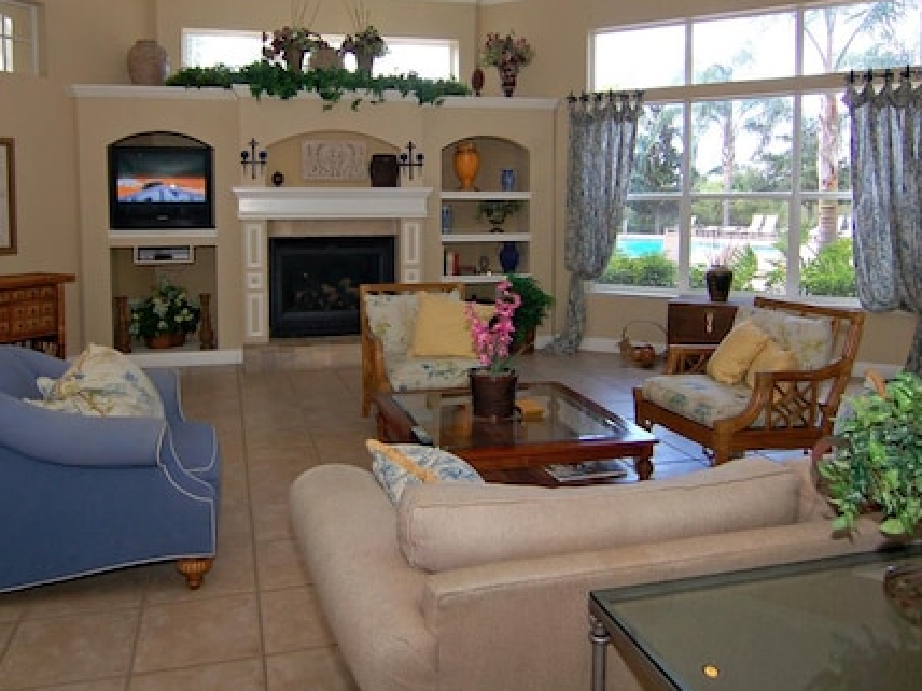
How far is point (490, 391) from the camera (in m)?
3.668
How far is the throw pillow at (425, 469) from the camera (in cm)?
202.1
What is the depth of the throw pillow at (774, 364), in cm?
382.4
